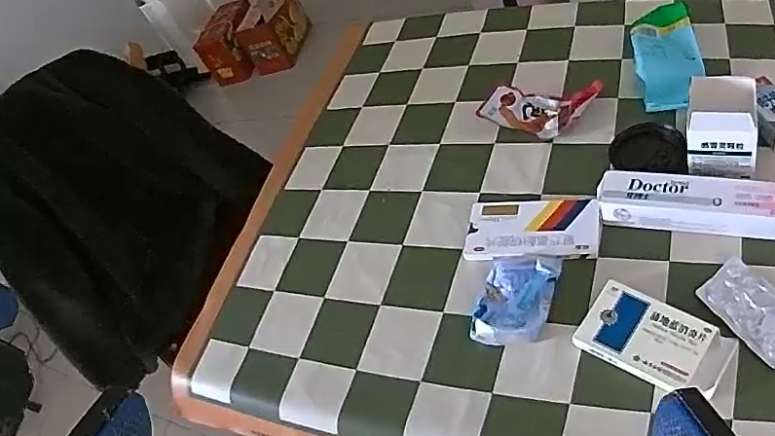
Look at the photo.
From the camera's view, does putting your hand on the left side of the teal packet at pixel (x=667, y=60) and pushing move the teal packet at pixel (x=667, y=60) toward the red-white wrapper at pixel (x=537, y=111)?
=> no
If the red-white wrapper at pixel (x=537, y=111) slid into the blister pack, which way would the blister pack get knocked from the camera's view, left or right?
=> right
If the wrist rolled 180 degrees so the camera is upside down, would the crumpled blue wrapper at pixel (x=513, y=298) show up to the left or right of the blister pack?
=> right
If you numbered the teal packet at pixel (x=667, y=60) and the crumpled blue wrapper at pixel (x=513, y=298) from right to left, which would get number 1: the crumpled blue wrapper at pixel (x=513, y=298) or the teal packet at pixel (x=667, y=60)?
=> the teal packet
